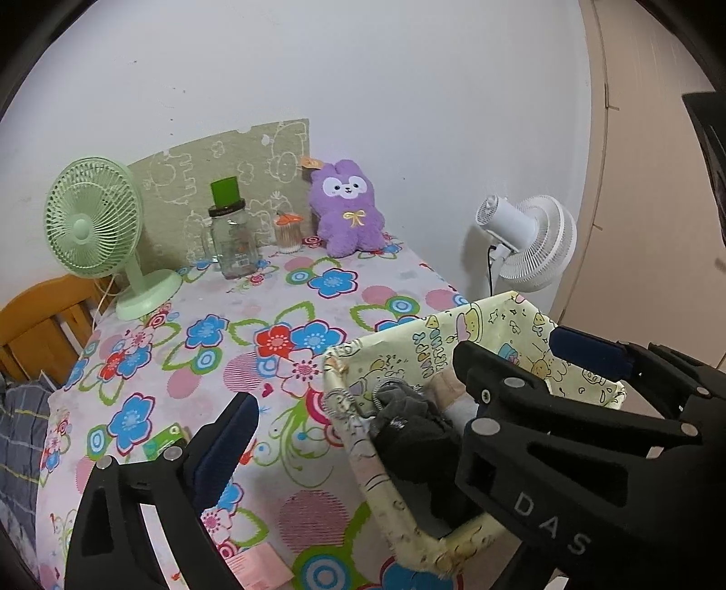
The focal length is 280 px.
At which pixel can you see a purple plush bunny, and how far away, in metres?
(347, 209), 0.506 metres

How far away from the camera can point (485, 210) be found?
63.2 centimetres

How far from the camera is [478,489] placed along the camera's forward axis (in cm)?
5.7

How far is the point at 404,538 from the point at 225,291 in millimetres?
468

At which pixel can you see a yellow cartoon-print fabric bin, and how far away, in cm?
(435,335), 22.1 cm

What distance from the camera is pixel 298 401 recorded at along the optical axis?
0.895ft

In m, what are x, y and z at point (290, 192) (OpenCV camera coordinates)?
(-0.169, -0.279, 0.563)

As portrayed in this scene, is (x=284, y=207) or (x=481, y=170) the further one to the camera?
(x=481, y=170)

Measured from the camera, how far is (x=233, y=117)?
419 mm

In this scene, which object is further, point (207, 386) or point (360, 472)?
point (207, 386)

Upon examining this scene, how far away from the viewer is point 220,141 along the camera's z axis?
44.1 centimetres

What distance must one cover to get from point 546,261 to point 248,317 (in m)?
0.644

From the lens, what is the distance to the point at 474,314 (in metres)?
0.230

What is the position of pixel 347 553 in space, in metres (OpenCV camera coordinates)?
(-0.014, 0.177, 0.154)

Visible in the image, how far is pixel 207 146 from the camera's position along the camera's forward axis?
43.4 centimetres

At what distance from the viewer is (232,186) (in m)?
0.406

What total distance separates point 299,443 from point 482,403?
197 mm

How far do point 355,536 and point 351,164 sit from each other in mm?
629

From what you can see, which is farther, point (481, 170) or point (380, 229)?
point (481, 170)
